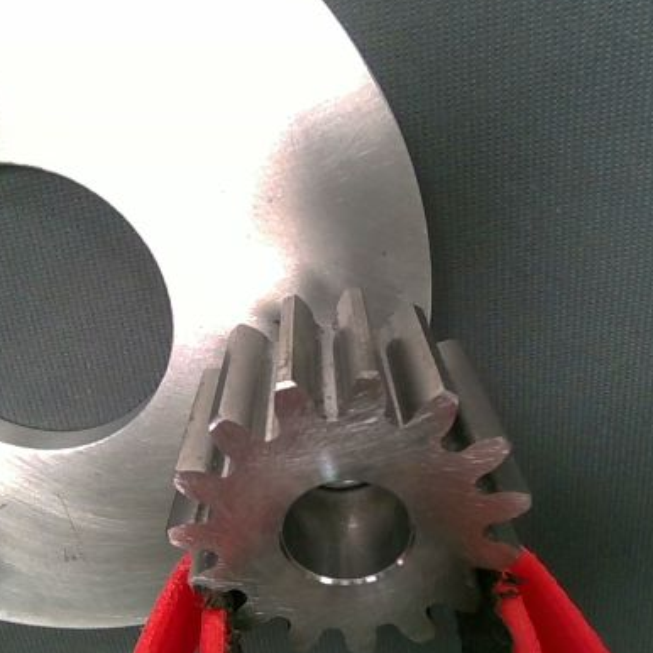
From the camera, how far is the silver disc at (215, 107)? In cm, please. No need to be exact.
10
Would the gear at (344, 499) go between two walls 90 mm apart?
Yep
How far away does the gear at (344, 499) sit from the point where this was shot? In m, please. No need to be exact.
0.09
